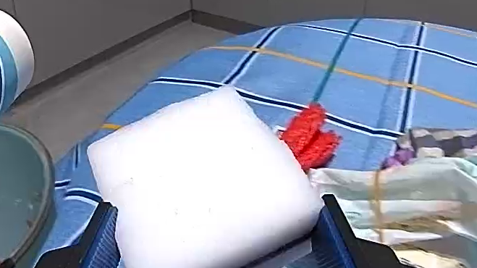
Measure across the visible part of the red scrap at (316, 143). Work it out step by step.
Actual span ≈ 4.0 cm
Edges: (295, 115), (329, 160)
Span in the image = √((329 − 295)² + (160 − 115)²) = 56 px
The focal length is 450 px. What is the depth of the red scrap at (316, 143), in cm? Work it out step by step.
Distance from the camera = focal length × actual span ÷ span in the image = 450 × 4.0 ÷ 56 = 32.1 cm
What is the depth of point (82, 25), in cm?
159.5
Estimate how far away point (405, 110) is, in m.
0.365
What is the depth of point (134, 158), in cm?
13.2
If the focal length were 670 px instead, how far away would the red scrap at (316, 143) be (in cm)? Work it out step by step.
Distance from the camera = focal length × actual span ÷ span in the image = 670 × 4.0 ÷ 56 = 47.9 cm
